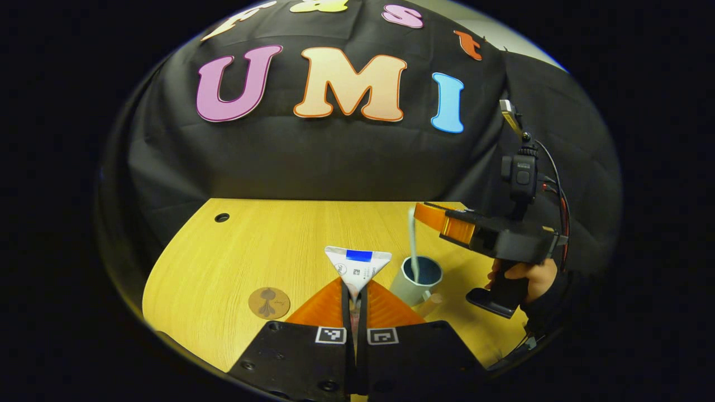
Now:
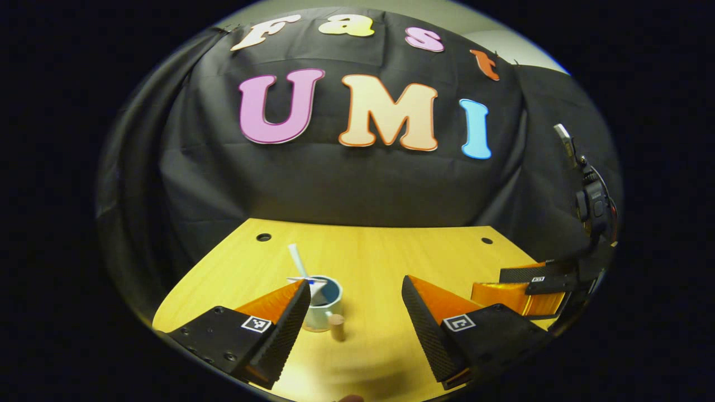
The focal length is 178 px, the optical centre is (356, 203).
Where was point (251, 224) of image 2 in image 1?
[211, 205]
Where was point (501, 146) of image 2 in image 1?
[476, 121]
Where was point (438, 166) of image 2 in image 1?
[403, 137]
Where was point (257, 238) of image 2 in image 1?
[215, 219]
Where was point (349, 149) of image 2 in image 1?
[305, 121]
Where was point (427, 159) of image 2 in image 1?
[391, 130]
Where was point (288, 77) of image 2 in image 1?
[246, 55]
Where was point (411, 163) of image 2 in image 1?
[374, 134]
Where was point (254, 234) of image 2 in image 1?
[213, 215]
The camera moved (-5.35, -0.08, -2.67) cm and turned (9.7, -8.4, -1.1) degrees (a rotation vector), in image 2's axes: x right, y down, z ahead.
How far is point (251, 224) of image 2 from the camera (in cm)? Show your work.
Match in image 1: (211, 205)
Lens distortion: too large to triangulate
Estimated depth ≈ 60.4 cm
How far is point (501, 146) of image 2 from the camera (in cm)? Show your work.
Match in image 1: (476, 121)
Lens distortion: too large to triangulate
Estimated depth ≈ 54.6 cm
